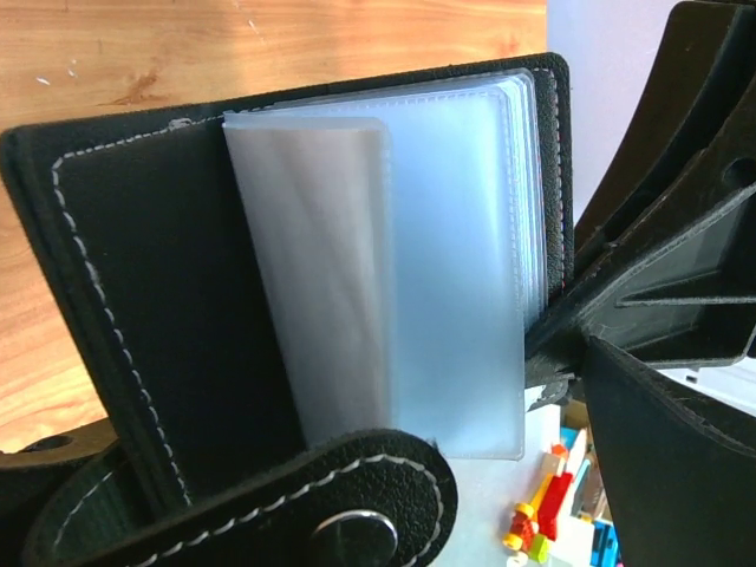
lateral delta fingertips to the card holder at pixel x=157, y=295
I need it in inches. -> Just about 1.5 in left.
